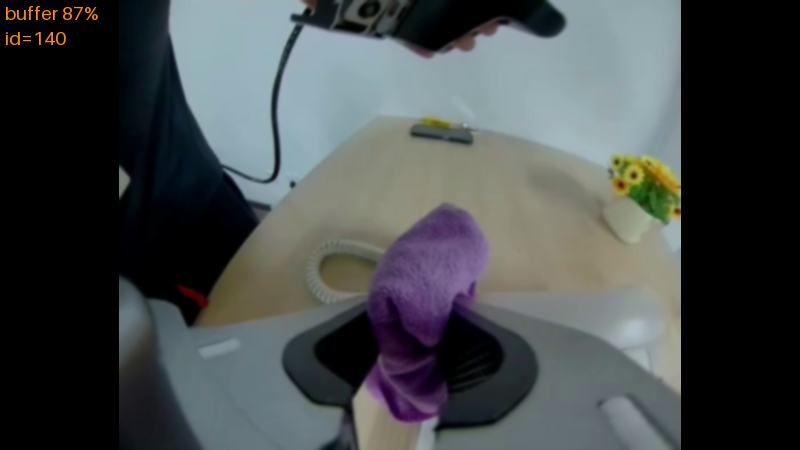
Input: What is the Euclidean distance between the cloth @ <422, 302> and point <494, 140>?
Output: 0.536 m.
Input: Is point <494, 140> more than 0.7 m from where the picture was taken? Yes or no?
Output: No.
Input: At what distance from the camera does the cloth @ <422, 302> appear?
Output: 0.076 m.
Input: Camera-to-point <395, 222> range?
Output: 0.230 m.
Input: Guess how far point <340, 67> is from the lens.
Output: 0.468 m.
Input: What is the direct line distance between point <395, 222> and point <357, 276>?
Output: 0.086 m.
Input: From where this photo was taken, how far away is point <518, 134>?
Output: 0.488 m.
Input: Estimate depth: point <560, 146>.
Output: 0.458 m.
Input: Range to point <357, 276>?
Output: 0.179 m.
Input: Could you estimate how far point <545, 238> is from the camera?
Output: 0.205 m.
